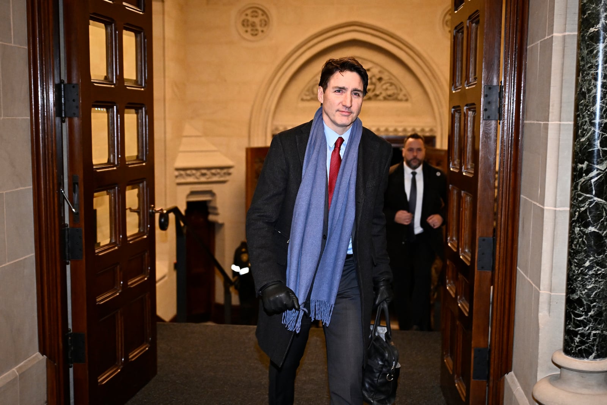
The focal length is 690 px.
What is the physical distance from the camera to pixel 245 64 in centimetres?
738

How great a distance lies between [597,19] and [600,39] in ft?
0.20

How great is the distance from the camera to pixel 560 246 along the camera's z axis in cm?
231

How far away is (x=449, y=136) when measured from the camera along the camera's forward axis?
3387 millimetres

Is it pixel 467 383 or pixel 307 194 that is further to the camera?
pixel 467 383

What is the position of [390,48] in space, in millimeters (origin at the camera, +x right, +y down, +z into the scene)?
(926, -1639, 7344)

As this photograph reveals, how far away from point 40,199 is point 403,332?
8.60 feet

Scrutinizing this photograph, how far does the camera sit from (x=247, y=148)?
6.99 m

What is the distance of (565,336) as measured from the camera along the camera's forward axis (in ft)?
7.32

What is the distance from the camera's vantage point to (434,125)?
24.9ft

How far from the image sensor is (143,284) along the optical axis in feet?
11.7

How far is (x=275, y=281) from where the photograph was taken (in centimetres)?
227

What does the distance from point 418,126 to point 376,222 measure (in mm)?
5237

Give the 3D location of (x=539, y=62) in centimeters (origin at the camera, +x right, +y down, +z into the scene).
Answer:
(84, -50, 245)

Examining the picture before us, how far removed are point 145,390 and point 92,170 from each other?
1266mm

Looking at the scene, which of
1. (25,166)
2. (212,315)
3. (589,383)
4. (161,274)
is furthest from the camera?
(212,315)

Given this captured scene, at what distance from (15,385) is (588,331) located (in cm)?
214

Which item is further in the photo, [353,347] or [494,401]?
[494,401]

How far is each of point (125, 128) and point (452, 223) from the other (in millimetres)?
1650

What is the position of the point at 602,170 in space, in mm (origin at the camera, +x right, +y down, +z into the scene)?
(917, -99, 2119)

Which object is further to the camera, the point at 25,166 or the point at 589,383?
the point at 25,166

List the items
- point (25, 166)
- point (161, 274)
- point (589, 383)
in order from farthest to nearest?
point (161, 274) → point (25, 166) → point (589, 383)

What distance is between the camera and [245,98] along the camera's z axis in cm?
744
